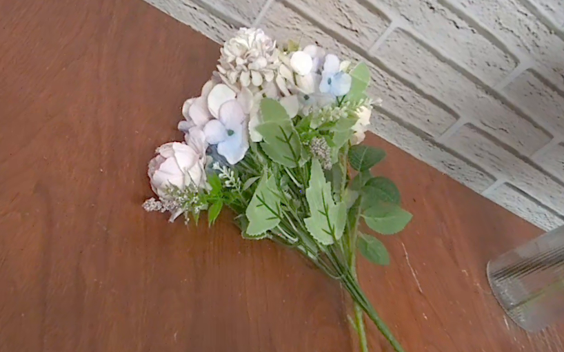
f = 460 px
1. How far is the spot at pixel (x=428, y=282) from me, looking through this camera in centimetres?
47.9 centimetres, roughly.
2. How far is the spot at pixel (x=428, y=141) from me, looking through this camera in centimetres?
64.8 centimetres, roughly.
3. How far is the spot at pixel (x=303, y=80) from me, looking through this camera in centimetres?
36.4 centimetres, roughly.
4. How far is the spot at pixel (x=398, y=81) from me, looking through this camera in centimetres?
57.6 centimetres, roughly.
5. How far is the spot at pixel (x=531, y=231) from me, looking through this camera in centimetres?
70.6 centimetres, roughly.
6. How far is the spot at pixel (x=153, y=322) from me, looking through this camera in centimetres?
28.3 centimetres, roughly.
